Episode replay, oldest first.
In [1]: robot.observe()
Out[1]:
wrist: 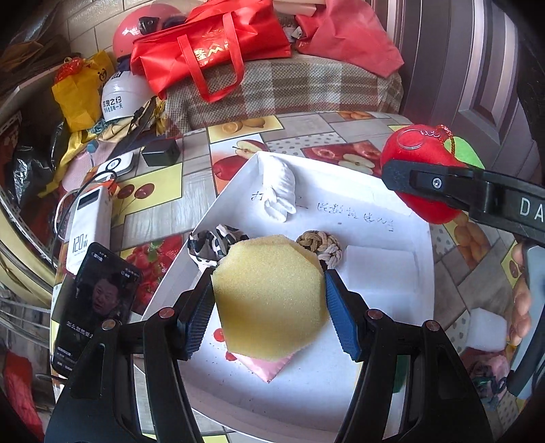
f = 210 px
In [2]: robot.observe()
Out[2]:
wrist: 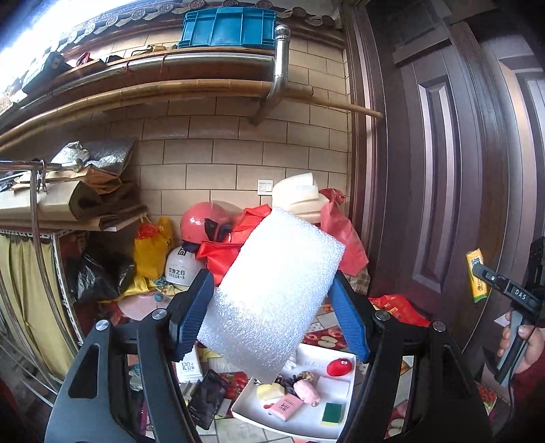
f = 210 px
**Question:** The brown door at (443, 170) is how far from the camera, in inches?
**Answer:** roughly 27.6 inches

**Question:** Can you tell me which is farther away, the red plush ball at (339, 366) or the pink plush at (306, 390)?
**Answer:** the red plush ball

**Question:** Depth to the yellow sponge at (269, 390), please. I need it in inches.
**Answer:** roughly 14.9 inches

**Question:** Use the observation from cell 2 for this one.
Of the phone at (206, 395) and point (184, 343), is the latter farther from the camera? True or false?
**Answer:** false

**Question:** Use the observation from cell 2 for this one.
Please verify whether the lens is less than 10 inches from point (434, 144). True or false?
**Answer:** false

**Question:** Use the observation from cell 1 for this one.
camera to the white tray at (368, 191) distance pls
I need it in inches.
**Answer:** roughly 10.6 inches

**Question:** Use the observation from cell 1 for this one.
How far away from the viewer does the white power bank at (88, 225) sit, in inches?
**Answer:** roughly 8.8 inches

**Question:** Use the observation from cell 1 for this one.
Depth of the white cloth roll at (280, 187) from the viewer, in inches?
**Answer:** roughly 9.7 inches

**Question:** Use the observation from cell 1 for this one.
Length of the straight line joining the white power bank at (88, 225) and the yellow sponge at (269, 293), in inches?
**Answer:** roughly 11.5 inches

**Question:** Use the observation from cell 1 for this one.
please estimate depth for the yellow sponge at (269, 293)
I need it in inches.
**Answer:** roughly 3.8 inches

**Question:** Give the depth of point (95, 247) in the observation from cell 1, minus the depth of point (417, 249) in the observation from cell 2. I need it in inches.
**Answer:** -27.9 inches

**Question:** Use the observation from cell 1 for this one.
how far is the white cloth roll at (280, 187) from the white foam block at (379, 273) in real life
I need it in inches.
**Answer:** roughly 5.8 inches

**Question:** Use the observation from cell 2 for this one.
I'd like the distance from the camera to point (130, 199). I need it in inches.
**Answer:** roughly 35.3 inches

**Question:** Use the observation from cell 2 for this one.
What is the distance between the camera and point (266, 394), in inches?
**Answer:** roughly 14.8 inches

